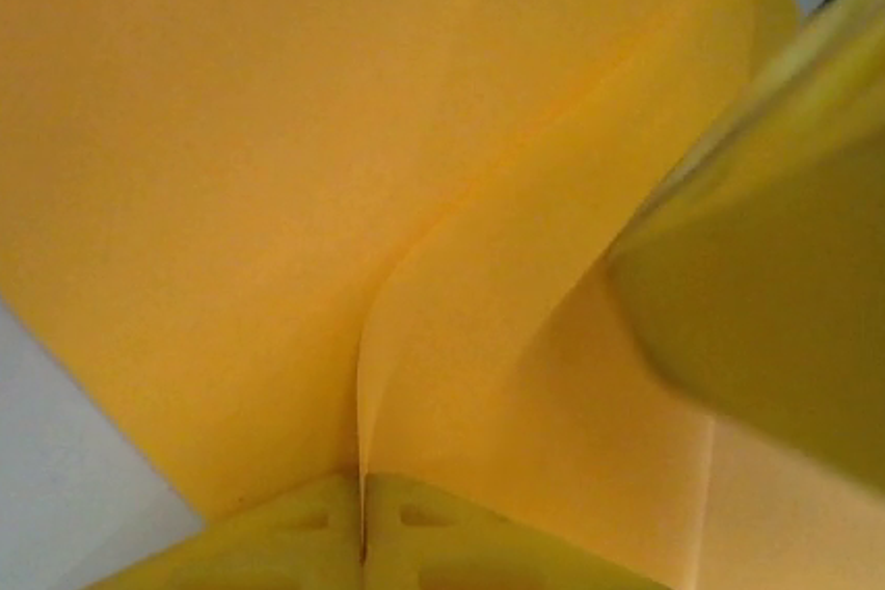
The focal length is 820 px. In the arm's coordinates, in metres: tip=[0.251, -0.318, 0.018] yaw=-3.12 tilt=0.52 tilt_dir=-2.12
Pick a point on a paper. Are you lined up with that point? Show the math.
Paper: at (208, 30)
Going straight down, the gripper lands at: (360, 512)
Error right in the picture ≈ -0.016 m
Error up in the picture ≈ 0.055 m
Picture right, in the arm's axes = (cos(yaw), sin(yaw)) = (cos(-3.12), sin(-3.12)) = (-1.000, -0.022)
Picture up, in the arm's axes = (-sin(yaw), cos(yaw)) = (0.022, -1.000)
Move = error right × picture right + error up × picture up = -0.016 × (-1.000, -0.022) + 0.055 × (0.022, -1.000) = (0.017, -0.055) m
New position = tip + move = (0.251, -0.318) + (0.017, -0.055) = (0.268, -0.373) m
Distance to move = √(0.017² + (-0.055)²) = 0.058 m
Lined up (within 0.02 m)? 0.058 ≥ 0.02, so no
